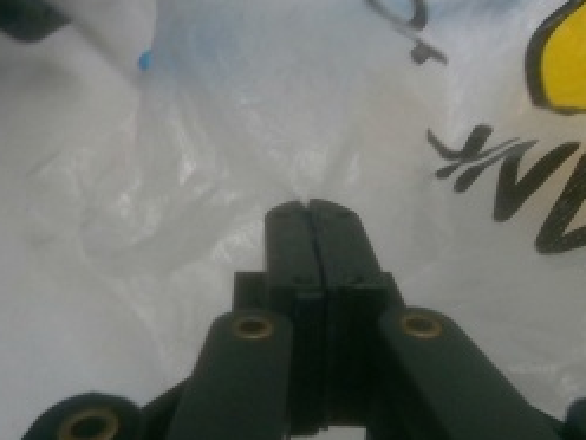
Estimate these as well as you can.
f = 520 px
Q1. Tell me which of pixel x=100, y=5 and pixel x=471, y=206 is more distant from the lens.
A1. Pixel x=100, y=5

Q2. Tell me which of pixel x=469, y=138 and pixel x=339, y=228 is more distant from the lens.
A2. Pixel x=469, y=138

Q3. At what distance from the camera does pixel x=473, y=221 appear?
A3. Roughly 192 mm

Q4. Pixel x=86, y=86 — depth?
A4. Roughly 220 mm

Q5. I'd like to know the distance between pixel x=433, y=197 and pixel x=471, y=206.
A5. Roughly 14 mm

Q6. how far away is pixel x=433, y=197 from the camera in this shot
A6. Roughly 197 mm

